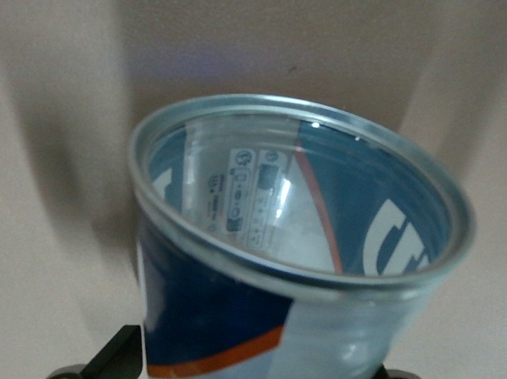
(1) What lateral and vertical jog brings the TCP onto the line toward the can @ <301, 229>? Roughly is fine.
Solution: Translate 2 cm to the right and 6 cm up.
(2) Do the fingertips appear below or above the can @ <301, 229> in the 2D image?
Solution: The fingertips appear below the can @ <301, 229> in the 2D image.
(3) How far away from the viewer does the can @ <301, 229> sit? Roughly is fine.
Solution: Estimated at 13 cm.
